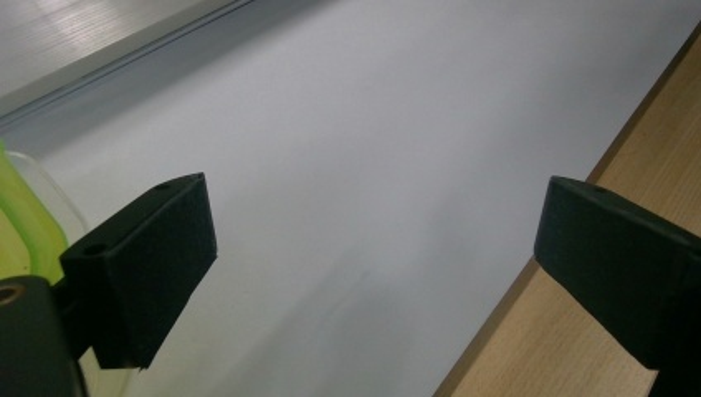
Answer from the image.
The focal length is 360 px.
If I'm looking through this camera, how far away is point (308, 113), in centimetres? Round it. 20 cm
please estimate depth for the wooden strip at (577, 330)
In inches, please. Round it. 6 in
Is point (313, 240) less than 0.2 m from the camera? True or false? true
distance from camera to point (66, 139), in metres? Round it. 0.19 m
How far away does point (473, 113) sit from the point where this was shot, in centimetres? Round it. 20 cm
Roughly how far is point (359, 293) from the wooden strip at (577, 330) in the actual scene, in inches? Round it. 4 in
